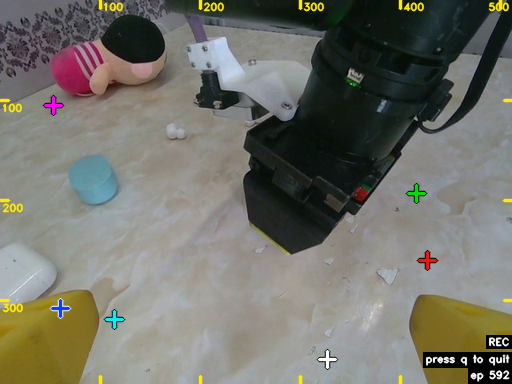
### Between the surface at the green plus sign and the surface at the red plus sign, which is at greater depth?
the surface at the green plus sign

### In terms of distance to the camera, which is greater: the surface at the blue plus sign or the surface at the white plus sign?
the surface at the white plus sign

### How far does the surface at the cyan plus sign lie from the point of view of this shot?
0.223 m

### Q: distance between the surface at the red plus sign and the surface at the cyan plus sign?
0.233 m

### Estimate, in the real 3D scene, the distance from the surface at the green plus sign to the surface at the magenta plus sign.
0.519 m

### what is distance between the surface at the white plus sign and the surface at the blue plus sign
0.164 m

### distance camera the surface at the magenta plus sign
0.486 m

